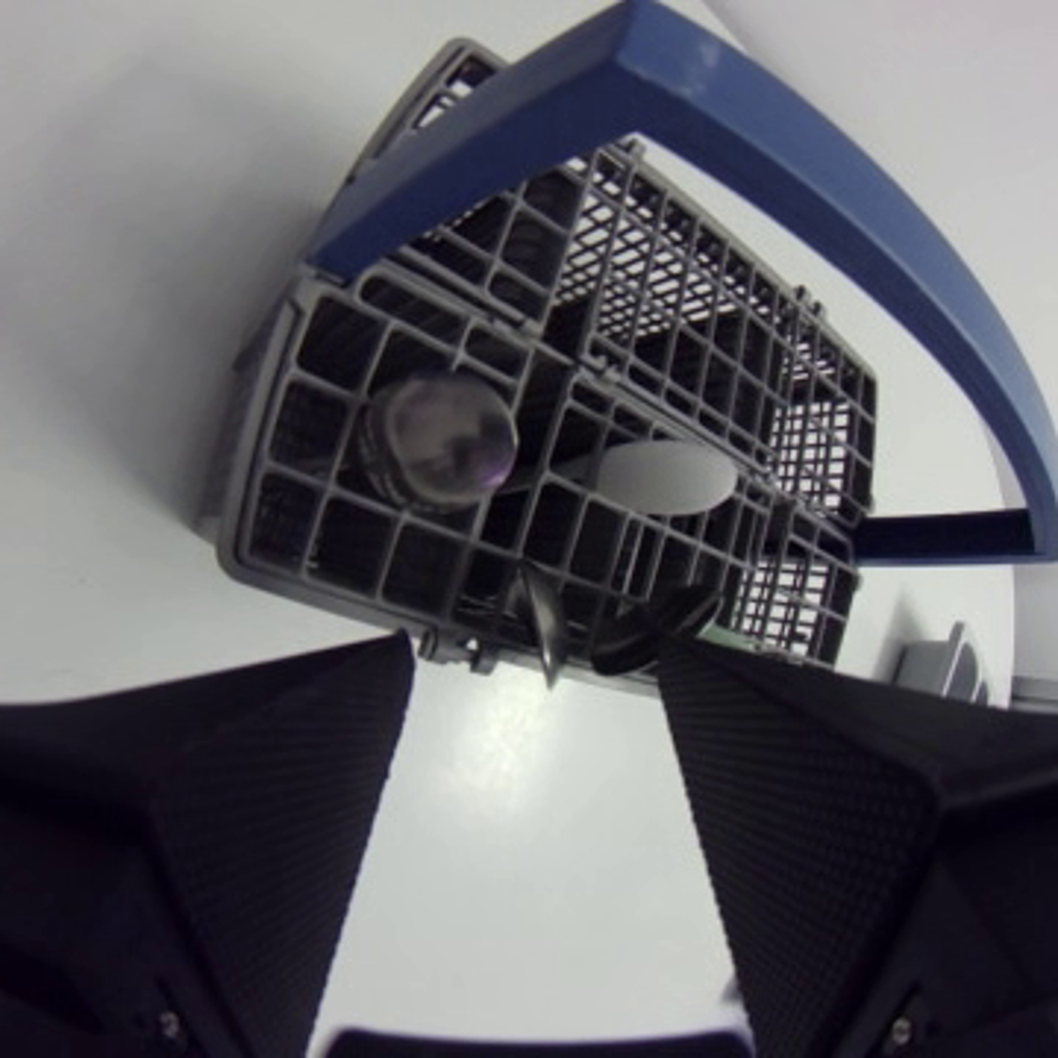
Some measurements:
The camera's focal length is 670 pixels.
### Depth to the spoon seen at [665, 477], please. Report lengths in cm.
15 cm

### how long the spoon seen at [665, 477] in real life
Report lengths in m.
0.04 m

